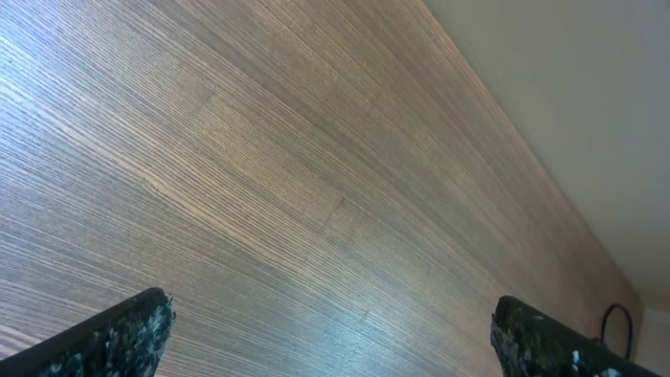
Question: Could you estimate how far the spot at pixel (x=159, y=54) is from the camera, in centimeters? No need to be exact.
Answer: About 28 centimeters from the camera.

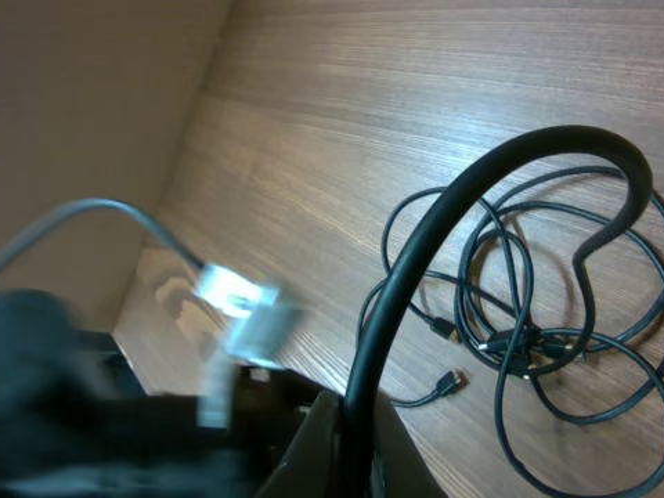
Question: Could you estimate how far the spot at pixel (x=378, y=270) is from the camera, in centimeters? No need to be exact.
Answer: About 48 centimeters from the camera.

